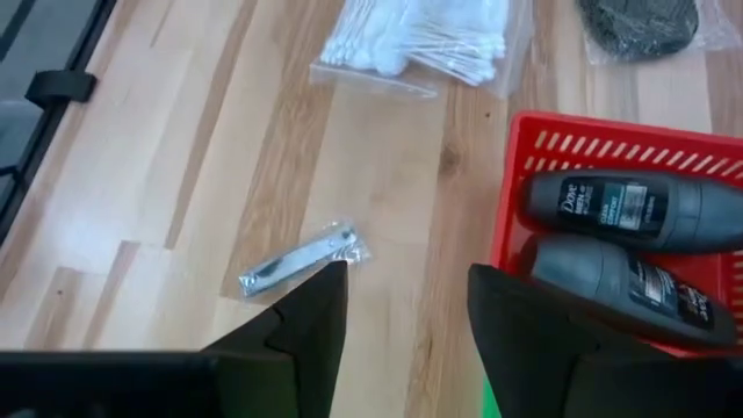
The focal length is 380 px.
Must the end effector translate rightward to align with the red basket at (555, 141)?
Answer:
Yes.
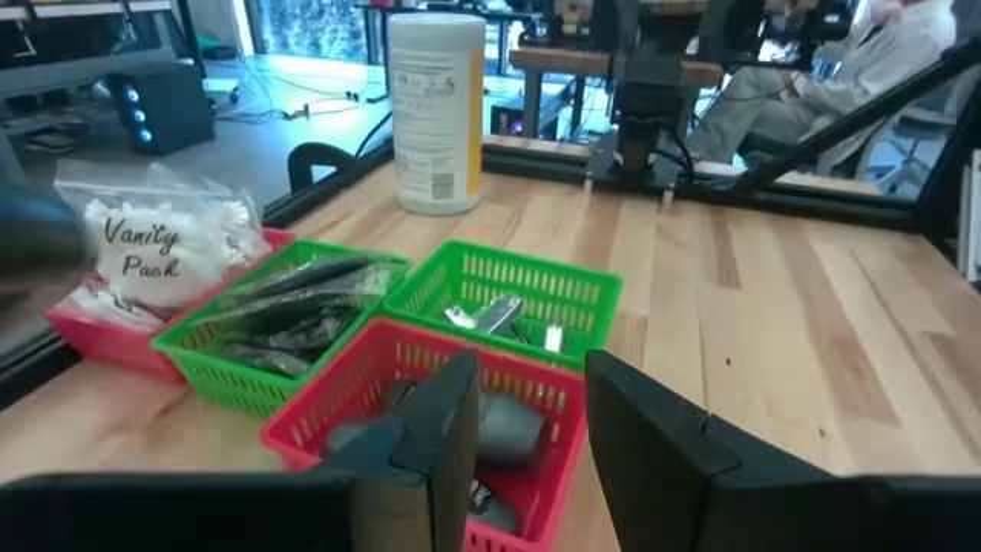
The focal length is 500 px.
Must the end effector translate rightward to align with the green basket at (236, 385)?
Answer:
No.
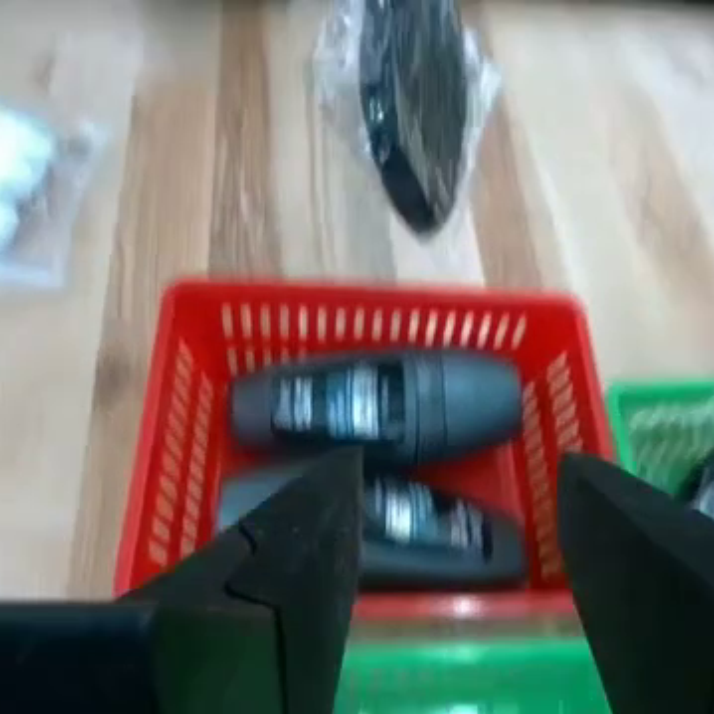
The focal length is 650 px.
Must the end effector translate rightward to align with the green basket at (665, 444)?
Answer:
Yes.
